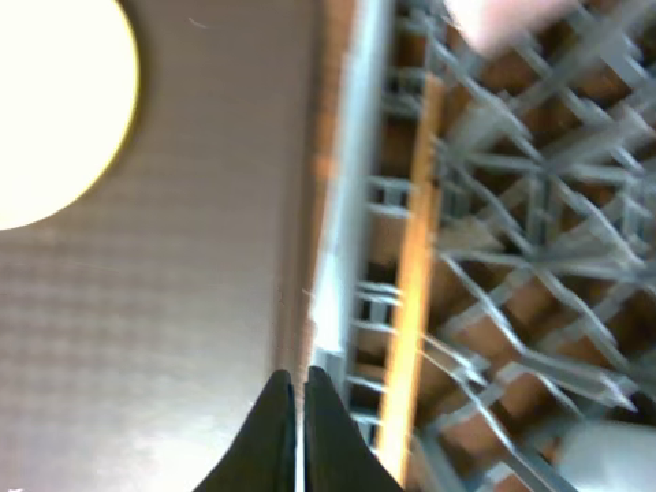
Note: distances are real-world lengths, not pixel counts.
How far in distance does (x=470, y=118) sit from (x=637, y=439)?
0.18 metres

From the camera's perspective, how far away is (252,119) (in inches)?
10.92

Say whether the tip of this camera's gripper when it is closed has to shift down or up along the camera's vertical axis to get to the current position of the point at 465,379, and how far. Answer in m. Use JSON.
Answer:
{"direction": "down", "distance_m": 0.041}

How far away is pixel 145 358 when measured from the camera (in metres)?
0.27

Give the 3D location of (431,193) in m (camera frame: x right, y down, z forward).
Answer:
(0.059, -0.030, 0.262)

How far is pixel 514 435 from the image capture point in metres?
0.26

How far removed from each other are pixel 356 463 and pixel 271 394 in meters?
0.03

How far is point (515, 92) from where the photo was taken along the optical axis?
0.880 ft

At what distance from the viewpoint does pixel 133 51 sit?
0.913 ft

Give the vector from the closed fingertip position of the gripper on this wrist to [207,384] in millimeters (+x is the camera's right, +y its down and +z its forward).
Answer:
(-65, 49, 168)

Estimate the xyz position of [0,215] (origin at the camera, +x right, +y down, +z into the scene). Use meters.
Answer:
(-0.215, -0.020, 0.272)

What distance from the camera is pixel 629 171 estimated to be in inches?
10.14

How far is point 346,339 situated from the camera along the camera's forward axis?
0.25m

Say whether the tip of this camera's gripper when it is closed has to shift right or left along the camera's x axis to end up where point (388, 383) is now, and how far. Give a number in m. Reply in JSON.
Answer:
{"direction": "right", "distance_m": 0.042}

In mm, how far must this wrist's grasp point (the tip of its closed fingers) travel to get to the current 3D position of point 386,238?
176

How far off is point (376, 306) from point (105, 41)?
245 millimetres

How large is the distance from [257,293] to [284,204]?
57 millimetres

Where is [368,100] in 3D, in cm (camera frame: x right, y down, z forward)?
(2.3, -8.6, 26.4)

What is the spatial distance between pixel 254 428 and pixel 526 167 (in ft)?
0.78

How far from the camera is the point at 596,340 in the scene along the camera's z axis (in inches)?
10.02

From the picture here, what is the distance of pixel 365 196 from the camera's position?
0.855 ft

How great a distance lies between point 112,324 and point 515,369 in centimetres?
24.1
